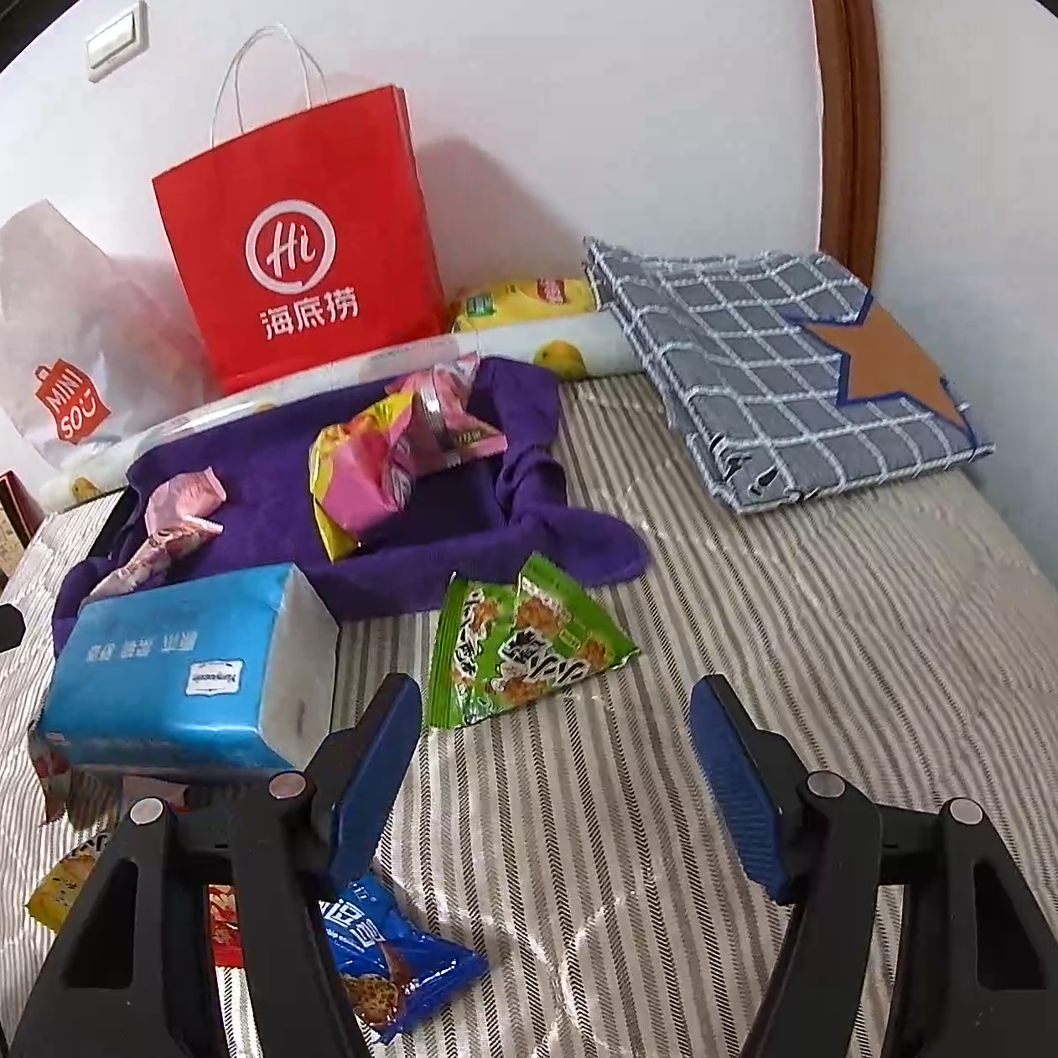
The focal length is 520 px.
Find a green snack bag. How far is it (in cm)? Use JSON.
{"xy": [505, 647], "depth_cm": 18.6}
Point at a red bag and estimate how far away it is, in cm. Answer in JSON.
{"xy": [296, 227], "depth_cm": 32.0}
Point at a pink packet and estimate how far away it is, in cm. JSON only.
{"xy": [445, 435], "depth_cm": 30.4}
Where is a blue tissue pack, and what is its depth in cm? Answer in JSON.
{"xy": [208, 677], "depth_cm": 16.0}
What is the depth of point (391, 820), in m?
0.18
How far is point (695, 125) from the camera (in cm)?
39.5
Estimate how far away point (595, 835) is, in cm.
17.0
